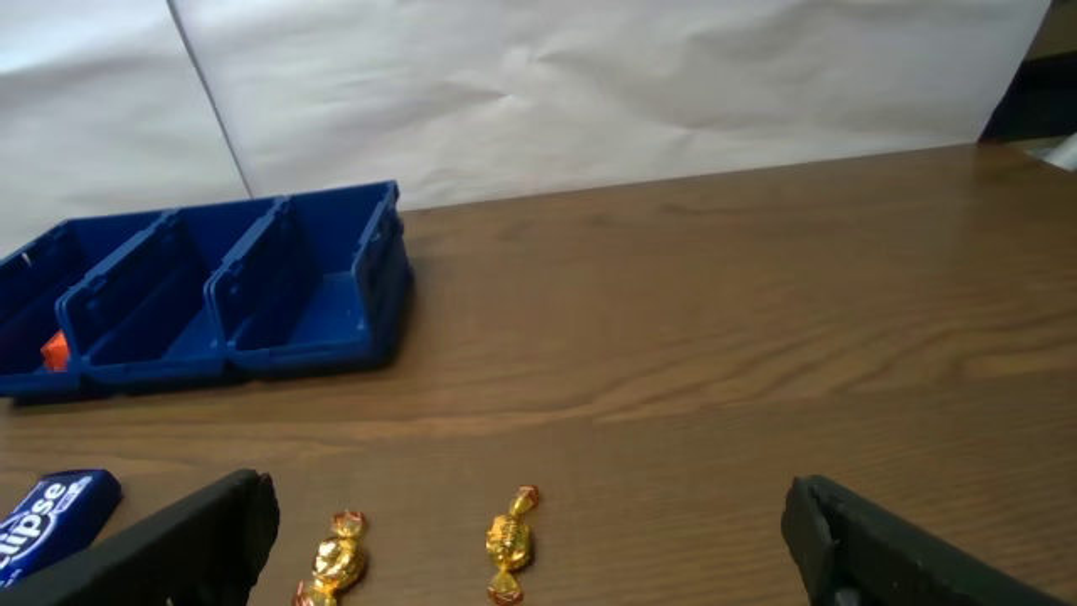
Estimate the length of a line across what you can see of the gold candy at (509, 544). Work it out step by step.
Actual size ≈ 2.1 cm
Opposite edges: (487, 542), (533, 547)
Size in pixels = √((533 − 487)² + (547 − 542)²) = 46 px
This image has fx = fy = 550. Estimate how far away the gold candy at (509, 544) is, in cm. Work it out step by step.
Depth = focal length × actual size / size in pixels = 550 × 2.1 / 46 = 25.1 cm
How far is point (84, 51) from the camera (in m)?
0.50
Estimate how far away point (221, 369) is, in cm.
36.9
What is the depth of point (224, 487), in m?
0.09
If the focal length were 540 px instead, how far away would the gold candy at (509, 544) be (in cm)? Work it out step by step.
Depth = focal length × actual size / size in pixels = 540 × 2.1 / 46 = 24.7 cm
